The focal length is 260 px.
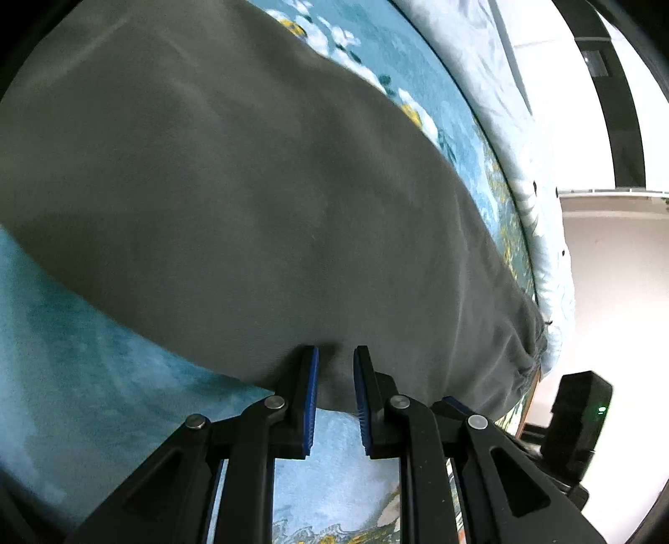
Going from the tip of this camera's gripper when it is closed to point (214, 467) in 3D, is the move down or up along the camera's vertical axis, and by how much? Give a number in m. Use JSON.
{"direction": "down", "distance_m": 0.019}

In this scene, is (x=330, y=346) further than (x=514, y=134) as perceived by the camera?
No

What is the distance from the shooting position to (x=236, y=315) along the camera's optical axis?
96 millimetres

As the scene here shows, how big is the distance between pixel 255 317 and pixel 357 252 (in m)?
0.061

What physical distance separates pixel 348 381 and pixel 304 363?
0.129 feet

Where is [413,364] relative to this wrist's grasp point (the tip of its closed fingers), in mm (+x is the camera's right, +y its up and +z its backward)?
(55, -16, -33)

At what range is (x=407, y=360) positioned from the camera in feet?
0.521

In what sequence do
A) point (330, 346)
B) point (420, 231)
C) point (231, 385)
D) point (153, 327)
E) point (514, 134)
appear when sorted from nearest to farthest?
point (153, 327)
point (231, 385)
point (330, 346)
point (420, 231)
point (514, 134)

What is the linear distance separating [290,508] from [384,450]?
0.079 meters

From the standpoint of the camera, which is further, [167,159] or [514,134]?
[514,134]

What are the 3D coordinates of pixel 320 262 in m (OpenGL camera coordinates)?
(-0.006, 0.012, -0.119)

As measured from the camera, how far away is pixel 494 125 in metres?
0.252

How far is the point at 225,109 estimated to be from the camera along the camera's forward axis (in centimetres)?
8.5

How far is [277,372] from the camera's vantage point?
10.7cm

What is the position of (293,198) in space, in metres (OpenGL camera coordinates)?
(-0.018, 0.040, -0.110)

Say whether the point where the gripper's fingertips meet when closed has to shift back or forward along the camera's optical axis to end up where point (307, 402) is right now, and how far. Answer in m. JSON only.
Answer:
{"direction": "back", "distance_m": 0.052}

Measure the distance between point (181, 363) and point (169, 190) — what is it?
0.064 m

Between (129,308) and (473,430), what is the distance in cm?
12.0

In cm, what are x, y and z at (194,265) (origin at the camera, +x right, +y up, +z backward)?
(-5.1, 0.8, -8.5)

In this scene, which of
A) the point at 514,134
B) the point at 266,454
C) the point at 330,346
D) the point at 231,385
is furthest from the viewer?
the point at 514,134

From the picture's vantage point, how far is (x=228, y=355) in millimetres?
94

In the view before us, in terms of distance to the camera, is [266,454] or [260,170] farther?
[260,170]

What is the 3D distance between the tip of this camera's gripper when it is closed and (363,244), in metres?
0.060

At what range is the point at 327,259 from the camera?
121 mm

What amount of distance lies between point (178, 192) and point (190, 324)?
0.162 ft

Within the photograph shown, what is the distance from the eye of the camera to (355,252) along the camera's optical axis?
0.427ft

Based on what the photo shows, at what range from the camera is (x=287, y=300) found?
0.110 meters
